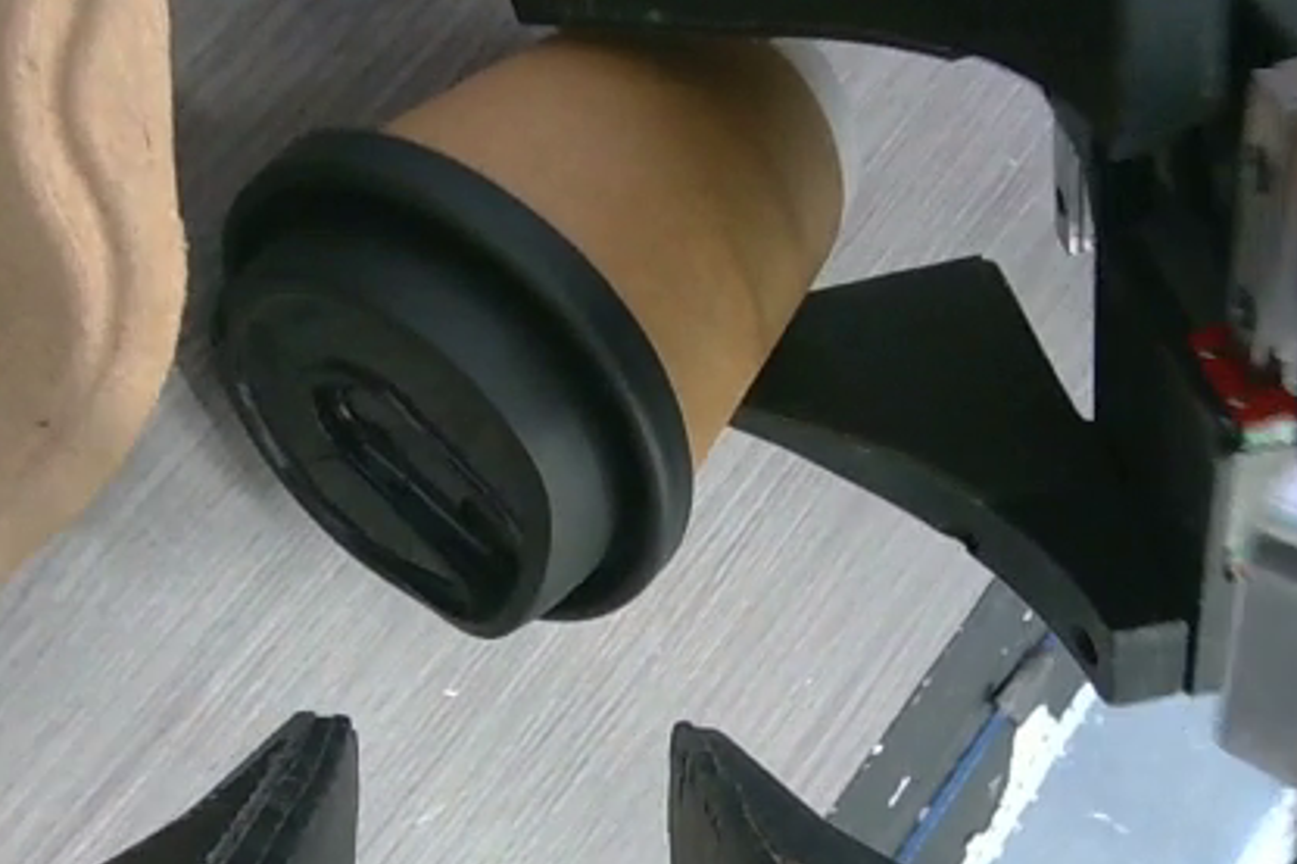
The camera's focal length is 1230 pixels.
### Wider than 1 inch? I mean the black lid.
Yes

